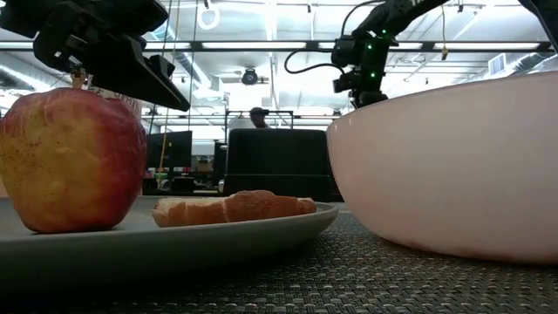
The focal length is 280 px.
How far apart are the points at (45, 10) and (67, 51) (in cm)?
8.1
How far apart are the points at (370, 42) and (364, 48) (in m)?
0.021
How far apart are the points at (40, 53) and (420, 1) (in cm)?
62.9
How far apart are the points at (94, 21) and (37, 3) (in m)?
0.089
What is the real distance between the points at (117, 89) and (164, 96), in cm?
4.4
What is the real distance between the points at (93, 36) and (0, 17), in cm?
11.5
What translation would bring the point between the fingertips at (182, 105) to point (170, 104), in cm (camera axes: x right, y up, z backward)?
-0.7, -0.2, 1.9
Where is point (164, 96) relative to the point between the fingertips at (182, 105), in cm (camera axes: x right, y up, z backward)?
-1.2, 0.5, 2.1
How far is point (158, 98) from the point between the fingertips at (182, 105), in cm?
2.9
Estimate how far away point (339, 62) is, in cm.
71.6
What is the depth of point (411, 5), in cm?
58.3
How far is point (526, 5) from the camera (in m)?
0.482
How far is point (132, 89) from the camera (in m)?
0.289
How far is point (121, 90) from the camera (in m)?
0.287
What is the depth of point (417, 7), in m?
0.579
